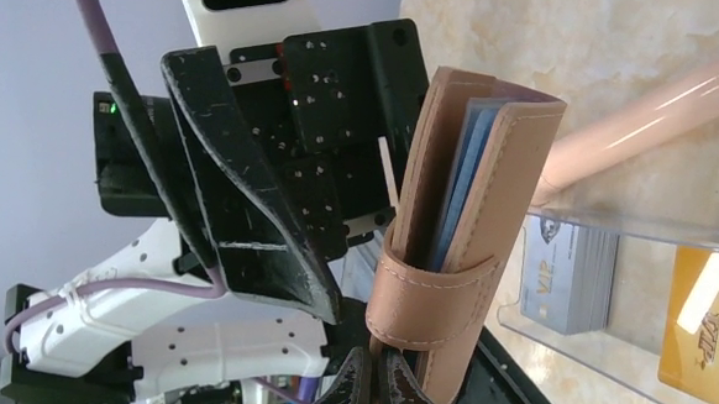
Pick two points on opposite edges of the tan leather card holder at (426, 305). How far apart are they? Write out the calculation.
Physical size ~ 3.0 cm
Edges: (398, 215), (507, 256)
Size in the image = sqrt((507 - 398)**2 + (256 - 215)**2) = 116 px
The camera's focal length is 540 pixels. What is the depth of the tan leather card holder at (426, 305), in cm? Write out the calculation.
Depth = focal length * physical size / size in the image = 540 * 3.0 / 116 = 14.0 cm
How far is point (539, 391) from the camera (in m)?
0.49
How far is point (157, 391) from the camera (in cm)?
52.1
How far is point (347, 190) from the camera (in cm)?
26.4
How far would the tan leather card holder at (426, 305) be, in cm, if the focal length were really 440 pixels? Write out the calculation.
Depth = focal length * physical size / size in the image = 440 * 3.0 / 116 = 11.4 cm
